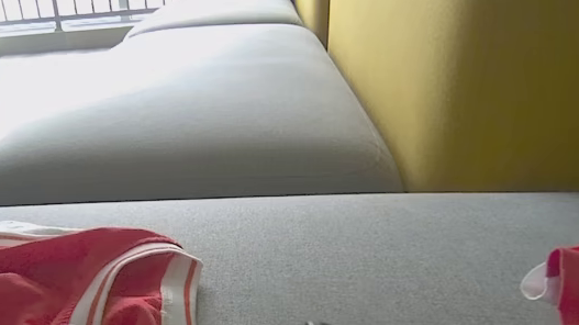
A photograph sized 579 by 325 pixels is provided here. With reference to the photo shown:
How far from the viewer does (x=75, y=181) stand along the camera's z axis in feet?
2.08

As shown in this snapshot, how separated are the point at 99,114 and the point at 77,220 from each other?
14.74 inches

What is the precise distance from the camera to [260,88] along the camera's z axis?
0.85 meters

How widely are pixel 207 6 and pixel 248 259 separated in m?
1.78

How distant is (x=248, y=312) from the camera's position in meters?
0.29

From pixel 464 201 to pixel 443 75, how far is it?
0.19m

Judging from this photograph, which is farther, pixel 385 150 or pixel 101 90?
pixel 101 90

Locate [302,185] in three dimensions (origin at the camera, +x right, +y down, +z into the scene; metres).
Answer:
(0.015, 0.027, 0.647)

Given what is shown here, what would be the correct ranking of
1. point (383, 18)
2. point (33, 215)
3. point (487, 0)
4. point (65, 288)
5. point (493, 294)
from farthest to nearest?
1. point (383, 18)
2. point (487, 0)
3. point (33, 215)
4. point (493, 294)
5. point (65, 288)

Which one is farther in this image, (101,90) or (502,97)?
(101,90)

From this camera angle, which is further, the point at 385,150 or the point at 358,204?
the point at 385,150

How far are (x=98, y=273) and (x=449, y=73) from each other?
427mm

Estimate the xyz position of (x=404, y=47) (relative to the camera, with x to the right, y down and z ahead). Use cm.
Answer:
(13.6, -13.6, 73.6)

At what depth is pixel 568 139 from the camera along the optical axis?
57.2 cm

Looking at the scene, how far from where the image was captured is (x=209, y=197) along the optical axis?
25.16 inches

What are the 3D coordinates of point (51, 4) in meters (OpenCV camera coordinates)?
(-1.593, -1.074, 3.669)

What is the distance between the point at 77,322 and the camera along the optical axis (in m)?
0.26

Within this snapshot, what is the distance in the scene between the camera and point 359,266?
0.35m

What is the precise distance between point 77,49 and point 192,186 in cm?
323.0

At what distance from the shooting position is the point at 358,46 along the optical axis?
103.3 cm

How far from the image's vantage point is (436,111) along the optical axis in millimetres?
624

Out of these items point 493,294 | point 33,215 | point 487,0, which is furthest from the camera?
point 487,0

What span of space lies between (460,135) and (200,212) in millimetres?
304
